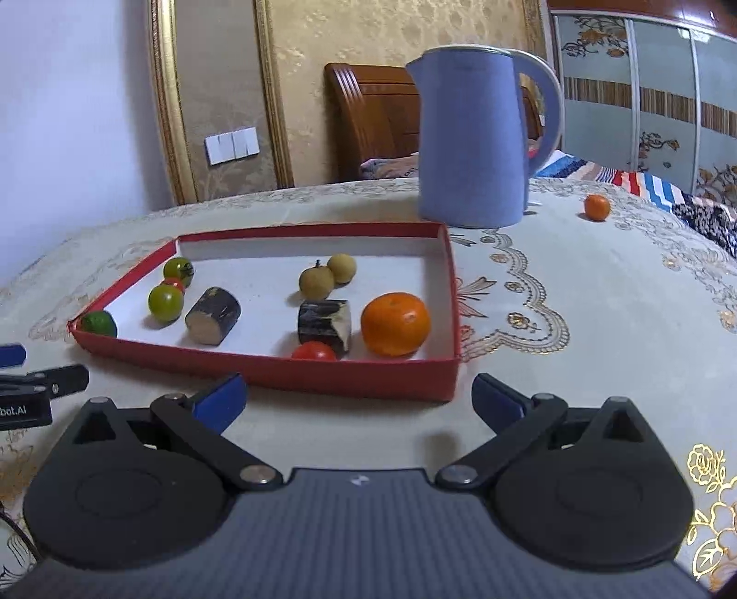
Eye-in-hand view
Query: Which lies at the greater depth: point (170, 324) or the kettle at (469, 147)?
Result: The kettle at (469, 147).
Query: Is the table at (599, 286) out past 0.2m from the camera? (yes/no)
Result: Yes.
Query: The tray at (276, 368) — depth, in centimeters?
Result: 18.4cm.
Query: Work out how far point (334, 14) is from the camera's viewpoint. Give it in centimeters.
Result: 104.2cm.
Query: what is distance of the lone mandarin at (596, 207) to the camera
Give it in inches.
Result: 15.7in.
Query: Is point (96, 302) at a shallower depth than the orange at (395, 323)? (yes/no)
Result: No.
